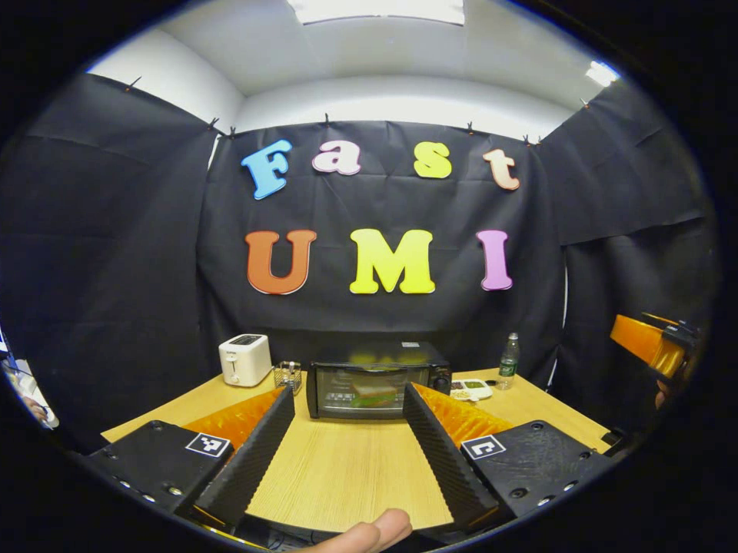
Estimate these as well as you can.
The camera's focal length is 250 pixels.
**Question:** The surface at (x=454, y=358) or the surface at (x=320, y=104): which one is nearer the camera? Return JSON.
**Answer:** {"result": "surface at (x=454, y=358)"}

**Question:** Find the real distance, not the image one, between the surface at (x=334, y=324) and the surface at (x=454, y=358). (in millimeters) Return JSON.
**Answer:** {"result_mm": 527}

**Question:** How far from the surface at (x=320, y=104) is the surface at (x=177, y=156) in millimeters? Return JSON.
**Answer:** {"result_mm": 1259}

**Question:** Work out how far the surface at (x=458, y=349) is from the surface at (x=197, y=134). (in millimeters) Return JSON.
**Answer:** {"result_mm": 1680}

